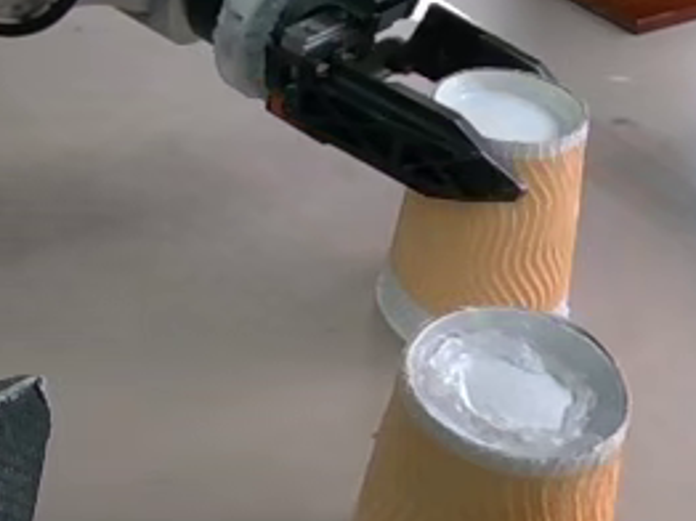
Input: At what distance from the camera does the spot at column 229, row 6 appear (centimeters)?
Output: Approximately 35.2 cm
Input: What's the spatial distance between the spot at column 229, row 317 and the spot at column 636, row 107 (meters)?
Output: Approximately 0.265 m
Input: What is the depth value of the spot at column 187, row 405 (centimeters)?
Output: Approximately 34.5 cm
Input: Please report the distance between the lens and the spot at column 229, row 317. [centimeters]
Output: Approximately 38.0 cm
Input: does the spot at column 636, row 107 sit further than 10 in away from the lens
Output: Yes
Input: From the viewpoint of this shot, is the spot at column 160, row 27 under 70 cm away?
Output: Yes
